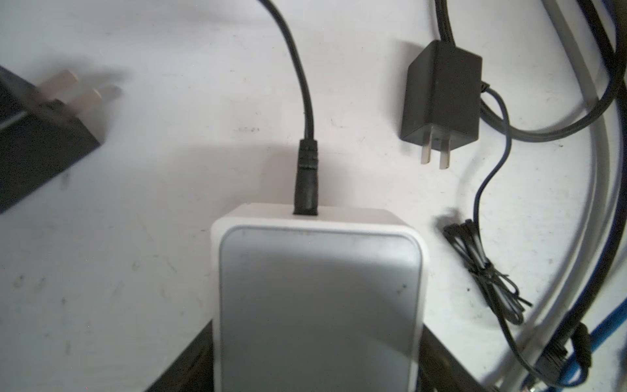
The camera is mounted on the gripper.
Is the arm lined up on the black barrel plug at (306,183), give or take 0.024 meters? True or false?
False
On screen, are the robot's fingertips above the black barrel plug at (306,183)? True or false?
False.
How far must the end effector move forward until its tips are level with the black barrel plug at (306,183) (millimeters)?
About 5 millimeters, forward only.
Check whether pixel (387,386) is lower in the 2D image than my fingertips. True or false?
True.
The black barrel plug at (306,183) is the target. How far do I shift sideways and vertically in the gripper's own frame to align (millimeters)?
Move 1 millimeter to the left and 57 millimeters up.
